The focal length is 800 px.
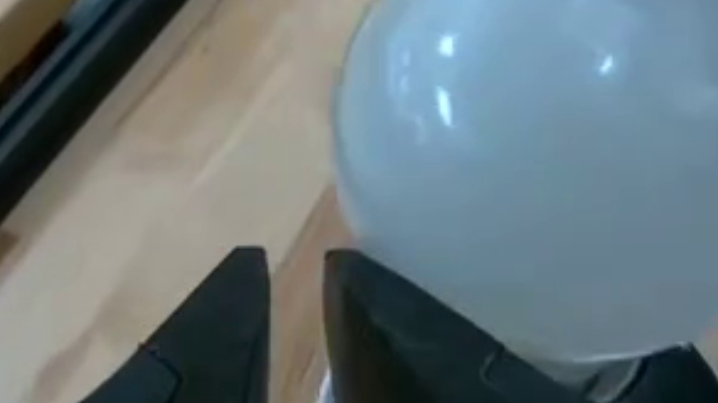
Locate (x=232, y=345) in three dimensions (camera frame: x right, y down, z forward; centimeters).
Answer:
(-1.2, 1.3, 7.4)

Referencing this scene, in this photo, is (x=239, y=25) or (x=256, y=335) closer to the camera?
(x=256, y=335)

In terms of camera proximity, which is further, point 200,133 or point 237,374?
point 200,133

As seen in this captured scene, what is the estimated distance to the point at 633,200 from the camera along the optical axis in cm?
9.2

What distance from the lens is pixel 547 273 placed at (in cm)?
9.5

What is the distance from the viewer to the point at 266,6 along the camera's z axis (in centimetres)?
32.7

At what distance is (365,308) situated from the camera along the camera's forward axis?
0.09m

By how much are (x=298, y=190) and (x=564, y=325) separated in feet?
0.58

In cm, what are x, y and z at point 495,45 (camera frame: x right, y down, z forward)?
(1.5, -1.8, 9.3)

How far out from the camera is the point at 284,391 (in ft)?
0.75

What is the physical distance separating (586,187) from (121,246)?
20.1cm

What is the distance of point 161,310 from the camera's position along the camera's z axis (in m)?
0.25

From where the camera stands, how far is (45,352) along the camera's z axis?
9.54 inches

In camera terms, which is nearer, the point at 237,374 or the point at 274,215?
the point at 237,374

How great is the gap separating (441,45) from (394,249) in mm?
25

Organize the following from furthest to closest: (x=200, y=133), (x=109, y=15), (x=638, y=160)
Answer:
(x=109, y=15), (x=200, y=133), (x=638, y=160)

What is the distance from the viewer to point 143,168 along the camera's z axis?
282mm

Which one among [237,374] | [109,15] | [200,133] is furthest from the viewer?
[109,15]

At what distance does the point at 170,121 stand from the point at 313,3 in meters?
0.08

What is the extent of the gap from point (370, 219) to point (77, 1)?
0.31 m

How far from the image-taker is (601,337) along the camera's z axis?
0.324ft

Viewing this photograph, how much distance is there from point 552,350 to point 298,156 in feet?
0.61

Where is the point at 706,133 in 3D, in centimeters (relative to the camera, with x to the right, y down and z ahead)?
(3.6, -0.7, 9.1)
